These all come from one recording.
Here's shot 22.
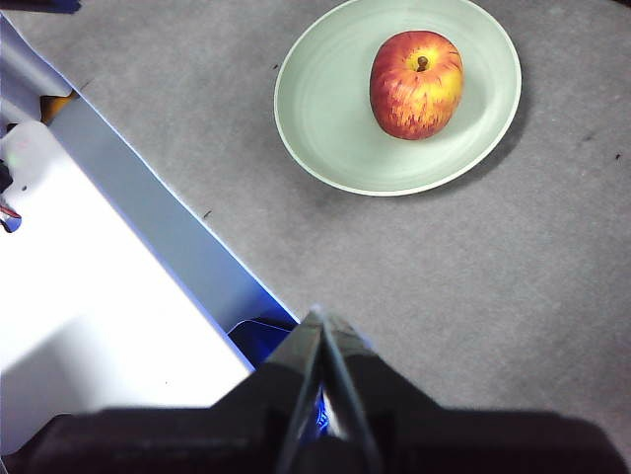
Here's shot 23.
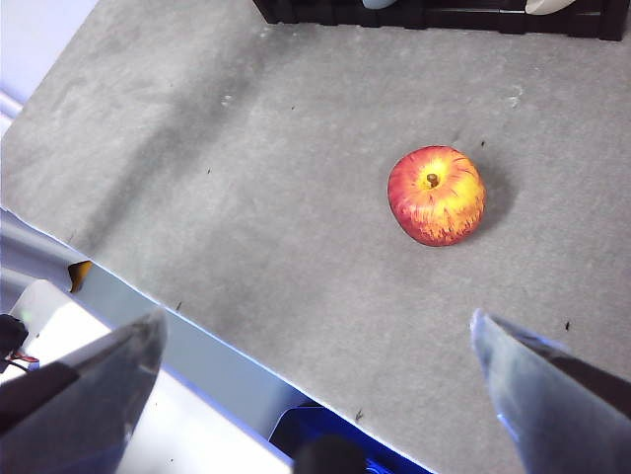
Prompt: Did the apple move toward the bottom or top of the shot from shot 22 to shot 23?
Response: bottom

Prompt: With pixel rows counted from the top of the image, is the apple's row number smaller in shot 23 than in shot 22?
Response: no

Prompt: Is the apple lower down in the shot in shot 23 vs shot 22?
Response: yes

